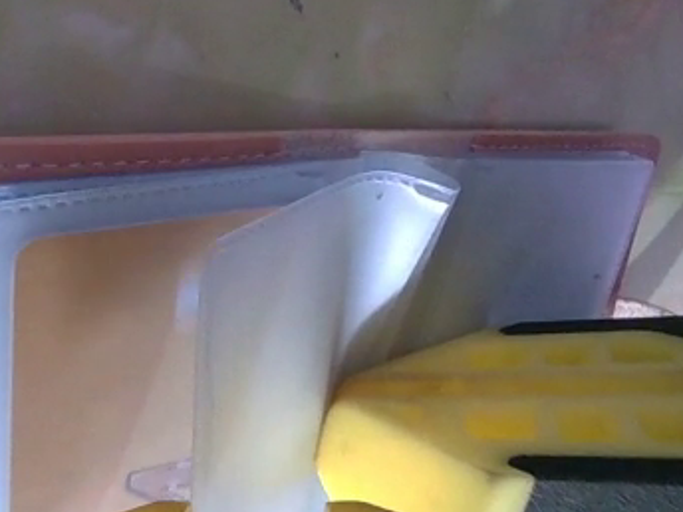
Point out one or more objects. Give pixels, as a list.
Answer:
- clear sleeve (306,288)

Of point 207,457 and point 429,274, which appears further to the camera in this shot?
point 429,274

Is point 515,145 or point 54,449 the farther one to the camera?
point 515,145

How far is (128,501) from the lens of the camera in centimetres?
10.9

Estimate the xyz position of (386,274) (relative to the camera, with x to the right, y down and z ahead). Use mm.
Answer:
(7, 3, 131)

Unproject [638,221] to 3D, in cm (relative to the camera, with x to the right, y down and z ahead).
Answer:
(6.7, -0.8, 18.5)

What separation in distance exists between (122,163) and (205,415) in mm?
37

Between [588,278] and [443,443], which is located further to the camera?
[588,278]

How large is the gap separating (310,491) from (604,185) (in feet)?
0.288

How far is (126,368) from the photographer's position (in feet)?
0.335

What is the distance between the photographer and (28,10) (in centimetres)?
8.5

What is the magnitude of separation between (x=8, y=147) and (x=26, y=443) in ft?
0.125

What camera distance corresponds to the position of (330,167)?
0.116 meters

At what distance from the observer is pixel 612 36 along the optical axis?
161mm

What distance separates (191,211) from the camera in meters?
0.101

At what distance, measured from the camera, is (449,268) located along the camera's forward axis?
145mm

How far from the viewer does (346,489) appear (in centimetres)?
12.5

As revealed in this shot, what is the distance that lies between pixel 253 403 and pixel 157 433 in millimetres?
14
